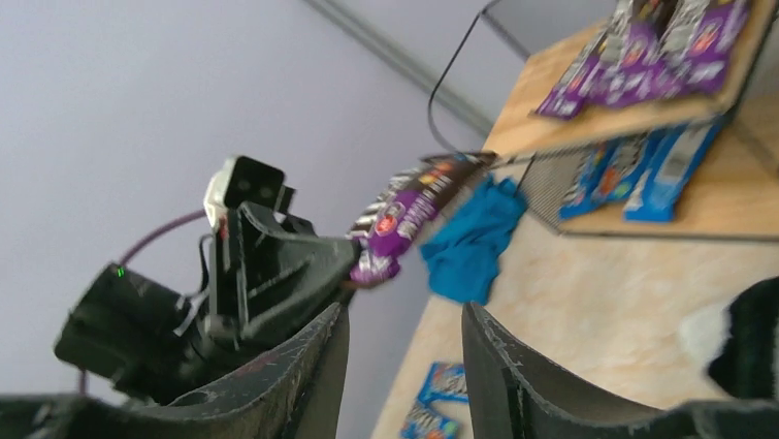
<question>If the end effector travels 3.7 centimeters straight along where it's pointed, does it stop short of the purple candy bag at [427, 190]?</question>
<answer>yes</answer>
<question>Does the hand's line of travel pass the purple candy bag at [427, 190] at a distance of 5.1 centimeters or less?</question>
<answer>yes</answer>
